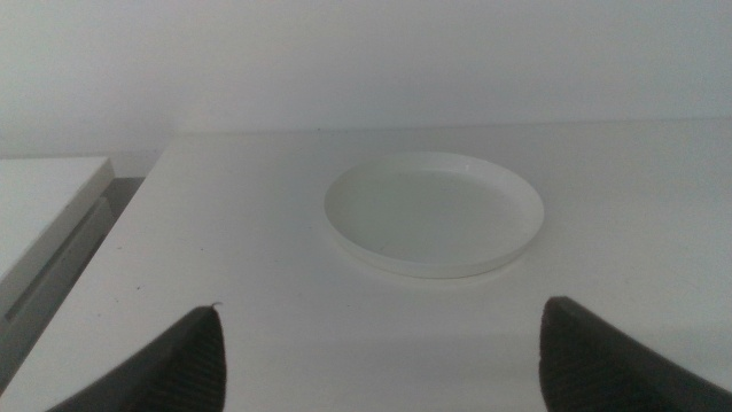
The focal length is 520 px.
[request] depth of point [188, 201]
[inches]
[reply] 19.2 in
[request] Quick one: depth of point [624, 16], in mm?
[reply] 575 mm
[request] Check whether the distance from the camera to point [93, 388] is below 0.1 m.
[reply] yes
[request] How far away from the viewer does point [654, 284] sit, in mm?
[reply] 375 mm
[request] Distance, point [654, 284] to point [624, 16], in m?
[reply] 0.340 m
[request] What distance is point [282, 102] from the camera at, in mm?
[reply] 605 mm
